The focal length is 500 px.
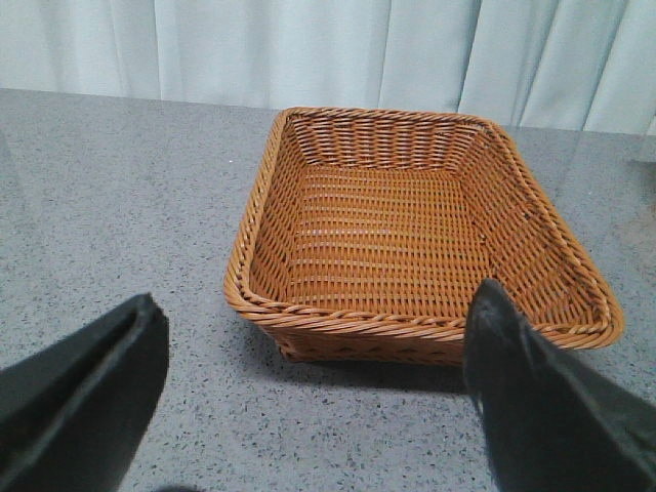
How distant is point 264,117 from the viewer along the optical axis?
27.70 inches

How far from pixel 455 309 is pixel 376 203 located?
0.155m

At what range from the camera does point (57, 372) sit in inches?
2.83

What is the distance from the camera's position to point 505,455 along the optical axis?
0.091 metres

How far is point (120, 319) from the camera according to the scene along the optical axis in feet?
0.292

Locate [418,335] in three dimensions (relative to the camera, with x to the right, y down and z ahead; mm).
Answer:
(50, 62, 278)

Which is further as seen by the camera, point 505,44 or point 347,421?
point 505,44

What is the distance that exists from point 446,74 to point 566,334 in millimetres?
494

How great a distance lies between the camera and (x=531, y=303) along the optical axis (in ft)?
1.197

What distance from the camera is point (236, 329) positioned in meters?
0.359

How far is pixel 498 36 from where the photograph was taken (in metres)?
0.663

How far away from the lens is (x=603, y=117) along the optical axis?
0.731m

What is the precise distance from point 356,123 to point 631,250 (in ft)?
0.982

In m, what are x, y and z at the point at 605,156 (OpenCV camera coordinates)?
(0.365, -0.088, 0.669)

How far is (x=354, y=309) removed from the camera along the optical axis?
1.219 ft

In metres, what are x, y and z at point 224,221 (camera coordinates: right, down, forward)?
(-0.098, -0.001, 0.473)

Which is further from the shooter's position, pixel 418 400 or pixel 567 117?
pixel 567 117

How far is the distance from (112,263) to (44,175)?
0.595 feet

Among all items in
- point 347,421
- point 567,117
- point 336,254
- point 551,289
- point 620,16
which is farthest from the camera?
point 567,117

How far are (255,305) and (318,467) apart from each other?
0.095 meters

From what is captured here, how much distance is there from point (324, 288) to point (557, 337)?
0.168m

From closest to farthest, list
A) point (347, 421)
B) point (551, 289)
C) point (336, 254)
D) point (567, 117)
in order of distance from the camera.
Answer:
1. point (347, 421)
2. point (551, 289)
3. point (336, 254)
4. point (567, 117)
